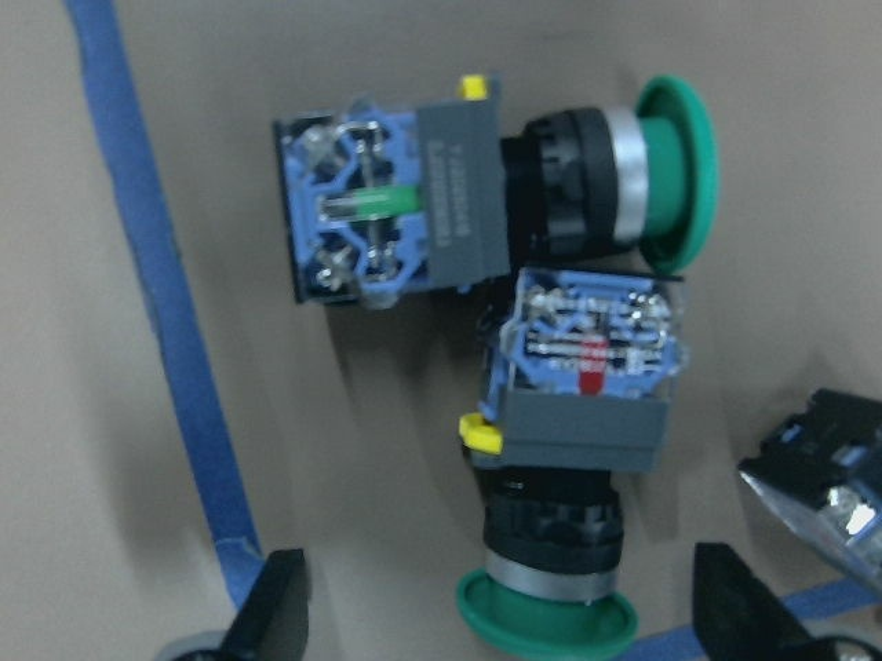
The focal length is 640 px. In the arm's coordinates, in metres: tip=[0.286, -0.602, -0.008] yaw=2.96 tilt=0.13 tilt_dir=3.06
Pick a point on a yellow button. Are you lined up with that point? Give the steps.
Yellow button: at (483, 437)
Where the gripper would land: (494, 562)
Error right in the picture ≈ -0.008 m
Error up in the picture ≈ 0.040 m
Picture right, in the arm's axes = (cos(yaw), sin(yaw)) = (cos(2.96), sin(2.96)) = (-0.984, 0.181)
Picture up, in the arm's axes = (-sin(yaw), cos(yaw)) = (-0.181, -0.984)
Move = error right × picture right + error up × picture up = -0.008 × (-0.984, 0.181) + 0.040 × (-0.181, -0.984) = (0.001, -0.041) m
Target = tip + move = (0.286, -0.602) + (0.001, -0.041) = (0.287, -0.643) m
Length of the move = √(0.001² + (-0.041)²) = 0.041 m
Lined up (within 0.02 m)? 0.041 ≥ 0.02, so no
